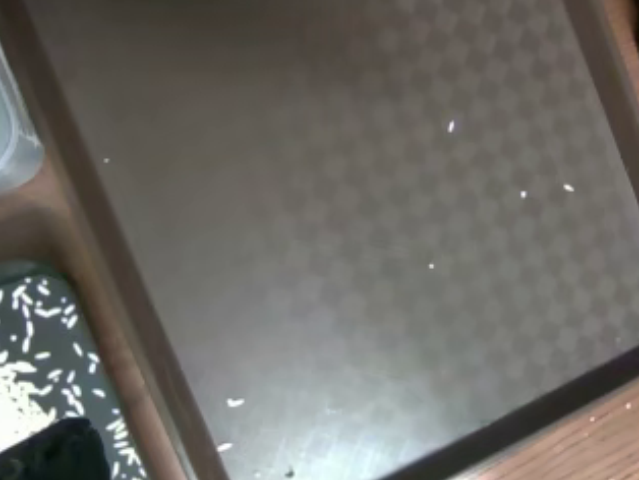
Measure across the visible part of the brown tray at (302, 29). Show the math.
Actual size ≈ 29.9 cm
Edges: (89, 212), (599, 8)
Size in pixels = √((599 - 89)² + (212 - 8)²) = 549 px
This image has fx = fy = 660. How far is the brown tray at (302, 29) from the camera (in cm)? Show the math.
Depth = focal length · actual size / size in pixels = 660 · 29.9 / 549 = 35.9 cm
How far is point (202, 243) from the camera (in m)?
0.330
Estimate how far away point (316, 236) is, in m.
0.345
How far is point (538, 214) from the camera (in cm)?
37.9
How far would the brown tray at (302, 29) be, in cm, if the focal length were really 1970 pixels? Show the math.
Depth = focal length · actual size / size in pixels = 1970 · 29.9 / 549 = 107.3 cm
